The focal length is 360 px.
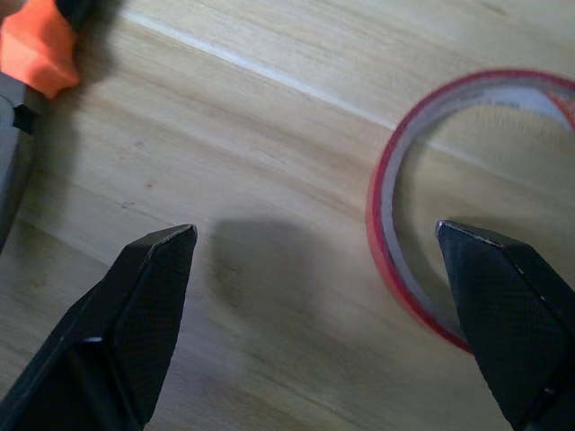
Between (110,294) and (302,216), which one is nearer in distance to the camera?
(110,294)

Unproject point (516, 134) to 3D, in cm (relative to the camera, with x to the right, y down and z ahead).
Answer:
(7.7, -2.7, 11.4)

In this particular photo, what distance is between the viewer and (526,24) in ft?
0.389

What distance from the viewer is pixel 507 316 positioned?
72mm

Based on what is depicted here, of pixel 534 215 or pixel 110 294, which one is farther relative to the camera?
pixel 534 215

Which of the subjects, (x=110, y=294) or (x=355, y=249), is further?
(x=355, y=249)

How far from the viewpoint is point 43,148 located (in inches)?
4.53

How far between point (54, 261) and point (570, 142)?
6.67 inches

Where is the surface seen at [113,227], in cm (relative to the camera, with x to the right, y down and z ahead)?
(-5.3, 0.4, 11.2)

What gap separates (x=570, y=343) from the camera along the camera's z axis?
0.189 feet

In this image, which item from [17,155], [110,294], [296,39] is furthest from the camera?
[296,39]

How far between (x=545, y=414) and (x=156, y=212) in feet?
0.352

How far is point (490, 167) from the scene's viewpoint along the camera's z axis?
11.3 centimetres

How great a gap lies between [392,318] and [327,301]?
20 millimetres

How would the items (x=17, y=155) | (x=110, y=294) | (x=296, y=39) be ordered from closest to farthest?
1. (x=110, y=294)
2. (x=17, y=155)
3. (x=296, y=39)

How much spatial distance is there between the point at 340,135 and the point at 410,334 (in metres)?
0.065

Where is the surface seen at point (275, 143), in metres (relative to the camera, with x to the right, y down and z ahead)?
(-0.002, -0.024, 0.116)

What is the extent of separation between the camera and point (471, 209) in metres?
0.111

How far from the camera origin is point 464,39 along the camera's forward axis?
0.119 m

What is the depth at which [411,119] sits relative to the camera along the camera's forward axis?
115 millimetres

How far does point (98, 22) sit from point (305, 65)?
7.4 centimetres

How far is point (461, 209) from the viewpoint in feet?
0.363
